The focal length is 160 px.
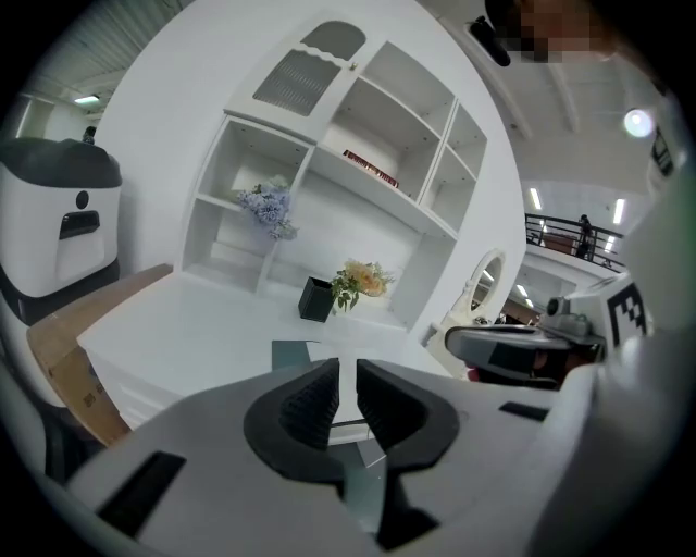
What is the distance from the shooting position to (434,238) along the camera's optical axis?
80.8 cm

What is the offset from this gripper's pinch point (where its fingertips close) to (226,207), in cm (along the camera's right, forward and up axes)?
(-35.0, 27.3, 25.9)

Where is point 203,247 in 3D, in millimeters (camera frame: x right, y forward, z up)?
(-551, 508, 124)

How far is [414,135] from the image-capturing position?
21.18 inches

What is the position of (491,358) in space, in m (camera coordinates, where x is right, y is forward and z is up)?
(0.115, 0.099, -0.063)

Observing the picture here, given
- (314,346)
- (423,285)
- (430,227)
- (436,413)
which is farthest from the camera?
(423,285)

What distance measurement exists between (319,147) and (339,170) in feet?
0.424

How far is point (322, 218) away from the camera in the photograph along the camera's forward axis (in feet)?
2.336

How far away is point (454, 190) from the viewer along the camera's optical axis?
731 millimetres

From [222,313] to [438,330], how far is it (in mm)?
1359

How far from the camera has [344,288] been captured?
46.2 centimetres

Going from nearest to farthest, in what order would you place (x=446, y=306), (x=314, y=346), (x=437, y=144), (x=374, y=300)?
(x=314, y=346) < (x=437, y=144) < (x=374, y=300) < (x=446, y=306)

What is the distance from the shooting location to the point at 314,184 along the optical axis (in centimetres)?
65.0

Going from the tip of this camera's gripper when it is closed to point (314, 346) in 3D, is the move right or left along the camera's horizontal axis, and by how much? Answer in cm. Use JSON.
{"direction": "left", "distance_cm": 9.6}

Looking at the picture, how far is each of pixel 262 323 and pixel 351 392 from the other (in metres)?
0.283

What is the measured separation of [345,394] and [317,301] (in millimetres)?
283

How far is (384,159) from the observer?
69.2cm

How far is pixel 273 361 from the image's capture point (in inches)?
12.07

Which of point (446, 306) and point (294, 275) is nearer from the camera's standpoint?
point (294, 275)

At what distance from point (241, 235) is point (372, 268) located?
1.866 feet

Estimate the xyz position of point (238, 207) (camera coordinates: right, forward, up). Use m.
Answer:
(-0.300, 0.385, 0.201)

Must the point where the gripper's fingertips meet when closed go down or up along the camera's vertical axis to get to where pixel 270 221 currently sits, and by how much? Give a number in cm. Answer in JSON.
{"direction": "up", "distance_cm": 19.9}

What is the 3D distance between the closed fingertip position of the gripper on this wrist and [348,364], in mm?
341

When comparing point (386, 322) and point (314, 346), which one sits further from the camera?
point (386, 322)

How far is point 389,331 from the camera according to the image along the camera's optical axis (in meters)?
0.720

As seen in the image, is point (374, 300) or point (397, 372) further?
point (374, 300)

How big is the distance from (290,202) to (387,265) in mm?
627
